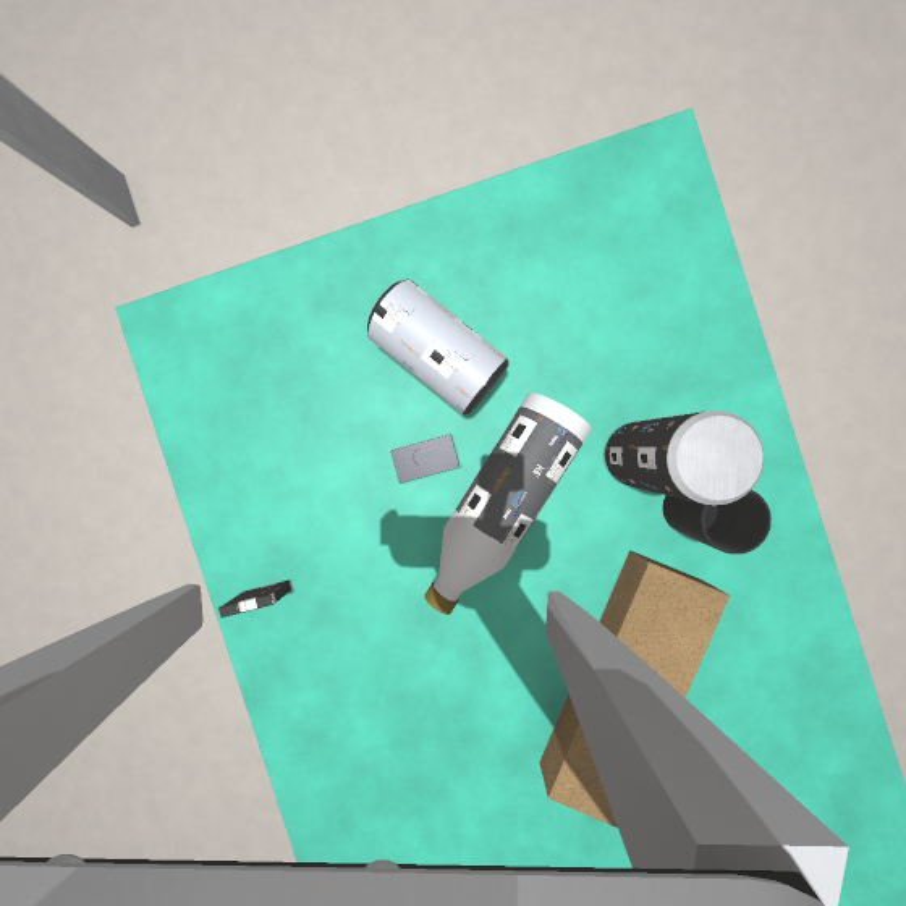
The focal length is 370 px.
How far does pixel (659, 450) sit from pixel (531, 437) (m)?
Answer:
0.096
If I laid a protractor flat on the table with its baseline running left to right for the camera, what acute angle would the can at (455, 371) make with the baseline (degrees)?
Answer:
39
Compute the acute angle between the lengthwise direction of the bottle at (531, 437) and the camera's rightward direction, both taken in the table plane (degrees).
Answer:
58
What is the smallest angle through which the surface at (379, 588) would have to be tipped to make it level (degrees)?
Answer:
0
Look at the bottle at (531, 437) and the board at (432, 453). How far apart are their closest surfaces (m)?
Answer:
0.022
